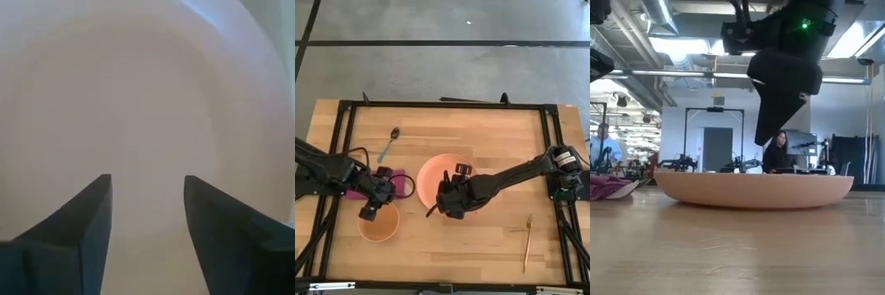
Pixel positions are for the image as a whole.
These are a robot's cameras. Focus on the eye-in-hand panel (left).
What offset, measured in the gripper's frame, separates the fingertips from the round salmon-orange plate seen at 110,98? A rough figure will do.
left by 2cm, up by 2cm and forward by 10cm
